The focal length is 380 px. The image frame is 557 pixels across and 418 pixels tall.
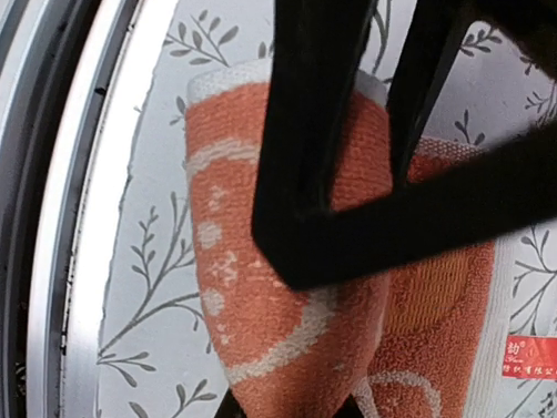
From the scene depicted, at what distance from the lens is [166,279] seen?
109mm

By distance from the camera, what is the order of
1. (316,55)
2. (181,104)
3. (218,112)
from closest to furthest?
(316,55) → (218,112) → (181,104)

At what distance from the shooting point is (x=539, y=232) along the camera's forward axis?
12.3cm

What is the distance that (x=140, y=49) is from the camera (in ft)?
0.402

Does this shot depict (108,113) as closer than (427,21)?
No

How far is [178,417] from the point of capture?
110 mm

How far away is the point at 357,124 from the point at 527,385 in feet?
0.455

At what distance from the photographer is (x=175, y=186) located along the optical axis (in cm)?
10.9

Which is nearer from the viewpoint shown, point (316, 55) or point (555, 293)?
point (316, 55)

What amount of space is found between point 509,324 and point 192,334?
4.56 inches

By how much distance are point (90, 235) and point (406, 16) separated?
0.137 metres

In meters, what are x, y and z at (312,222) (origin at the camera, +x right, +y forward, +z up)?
(0.005, 0.057, -0.002)

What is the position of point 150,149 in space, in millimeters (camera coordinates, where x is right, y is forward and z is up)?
(-39, 108, 18)

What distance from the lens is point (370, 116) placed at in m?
0.072

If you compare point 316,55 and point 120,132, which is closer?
point 316,55

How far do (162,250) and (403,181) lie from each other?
71mm

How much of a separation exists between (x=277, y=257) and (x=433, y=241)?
2.8 cm

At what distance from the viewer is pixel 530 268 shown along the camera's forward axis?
0.404 ft

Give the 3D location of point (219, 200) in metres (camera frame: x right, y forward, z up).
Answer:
(-0.011, 0.071, 0.002)

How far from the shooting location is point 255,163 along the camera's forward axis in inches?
2.66

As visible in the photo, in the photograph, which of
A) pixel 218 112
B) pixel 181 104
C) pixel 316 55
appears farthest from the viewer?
pixel 181 104

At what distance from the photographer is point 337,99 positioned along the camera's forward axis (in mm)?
54

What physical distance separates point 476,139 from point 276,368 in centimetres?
10.3
